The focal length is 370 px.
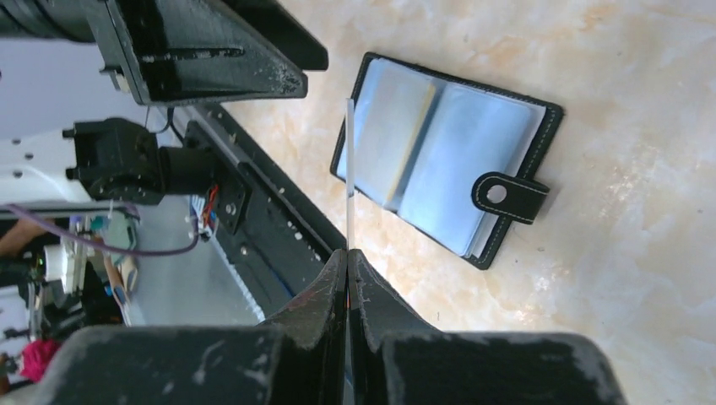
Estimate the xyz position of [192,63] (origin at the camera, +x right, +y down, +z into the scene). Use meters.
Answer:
(-0.084, -0.071, 0.182)

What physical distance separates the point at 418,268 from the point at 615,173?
135 mm

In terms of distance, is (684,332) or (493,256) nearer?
(684,332)

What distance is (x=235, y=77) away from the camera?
18.5cm

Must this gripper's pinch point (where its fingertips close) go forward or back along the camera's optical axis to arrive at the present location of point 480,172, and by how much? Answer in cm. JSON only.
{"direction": "forward", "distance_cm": 6.9}

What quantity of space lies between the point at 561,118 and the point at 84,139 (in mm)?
433

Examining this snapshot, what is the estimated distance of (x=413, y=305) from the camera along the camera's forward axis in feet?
0.882

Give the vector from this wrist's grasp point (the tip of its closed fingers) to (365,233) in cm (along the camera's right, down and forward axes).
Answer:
(1.0, 0.3, 15.2)

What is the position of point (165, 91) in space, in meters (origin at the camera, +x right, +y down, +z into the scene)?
(-0.100, -0.059, 0.187)

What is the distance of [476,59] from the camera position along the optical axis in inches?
8.98

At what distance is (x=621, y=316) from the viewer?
17.8 centimetres

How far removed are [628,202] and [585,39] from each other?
0.086m

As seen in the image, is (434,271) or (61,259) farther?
(61,259)

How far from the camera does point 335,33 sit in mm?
319

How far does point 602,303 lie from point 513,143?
0.311ft

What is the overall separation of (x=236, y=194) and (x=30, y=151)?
197mm

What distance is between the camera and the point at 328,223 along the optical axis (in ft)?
1.111

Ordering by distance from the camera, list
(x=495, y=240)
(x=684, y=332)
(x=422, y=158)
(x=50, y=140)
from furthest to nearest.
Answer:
(x=50, y=140) > (x=422, y=158) > (x=495, y=240) > (x=684, y=332)

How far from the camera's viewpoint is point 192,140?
52.4 centimetres

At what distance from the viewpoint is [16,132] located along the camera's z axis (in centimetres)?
58.0

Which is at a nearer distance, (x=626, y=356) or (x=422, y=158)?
(x=626, y=356)

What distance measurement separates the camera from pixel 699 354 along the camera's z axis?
15.9 cm

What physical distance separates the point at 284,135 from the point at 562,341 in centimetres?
36.9

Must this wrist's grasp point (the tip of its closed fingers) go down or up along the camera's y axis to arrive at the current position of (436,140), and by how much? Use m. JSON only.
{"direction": "up", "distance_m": 0.063}

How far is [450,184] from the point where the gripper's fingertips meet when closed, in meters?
0.110

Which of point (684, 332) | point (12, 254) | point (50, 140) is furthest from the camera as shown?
point (12, 254)

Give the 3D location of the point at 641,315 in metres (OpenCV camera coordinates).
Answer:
(0.136, 0.053, 0.173)
